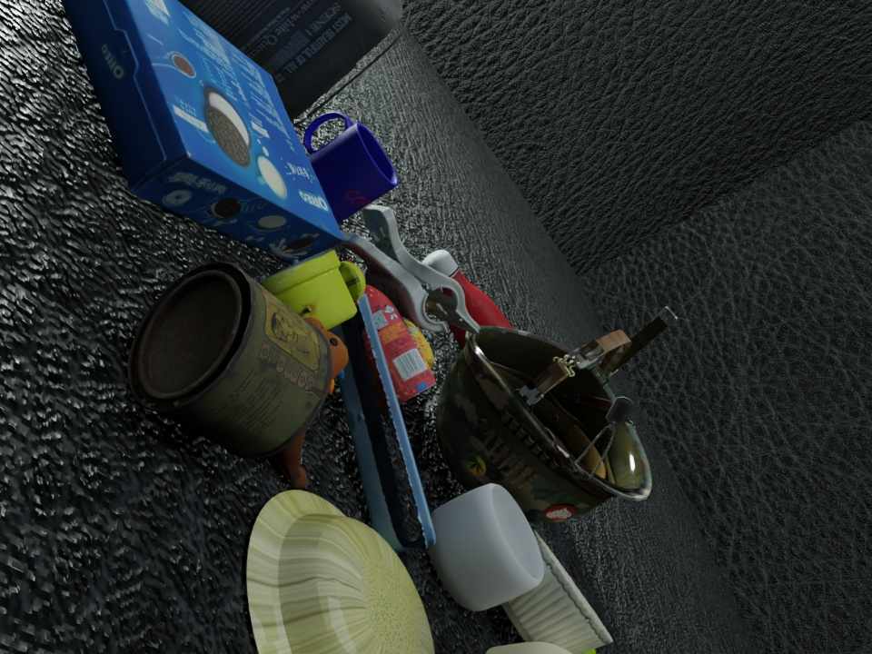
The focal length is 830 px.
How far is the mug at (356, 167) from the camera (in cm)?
90.5
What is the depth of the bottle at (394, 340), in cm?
75.4
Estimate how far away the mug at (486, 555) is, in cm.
71.6
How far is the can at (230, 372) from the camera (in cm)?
46.9
